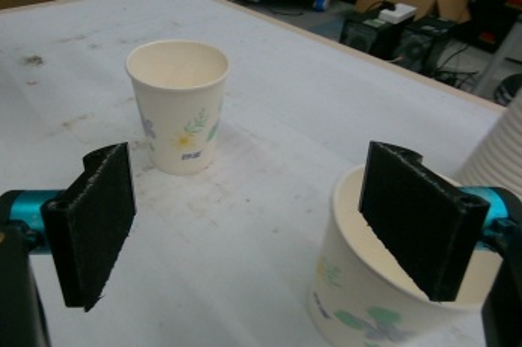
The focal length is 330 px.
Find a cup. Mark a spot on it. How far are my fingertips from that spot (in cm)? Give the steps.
Where the fingertips would meet: at (247, 199), depth ~ 11.2 cm
Cup: at (175, 68), depth ~ 24.9 cm
Ahead = object depth - fingertip depth = 24.9 - 11.2 = 13.7 cm
Right of the fingertips ~ -4.4 cm
Down from the fingertips ~ -9.1 cm
Total distance = sqrt(ahead**2 + right**2 + down**2) = sqrt(13.7**2 + (-4.4)**2 + (-9.1)**2) = 17.0 cm
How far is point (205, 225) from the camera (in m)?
0.22
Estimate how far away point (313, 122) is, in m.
0.32
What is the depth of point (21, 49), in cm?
39.8
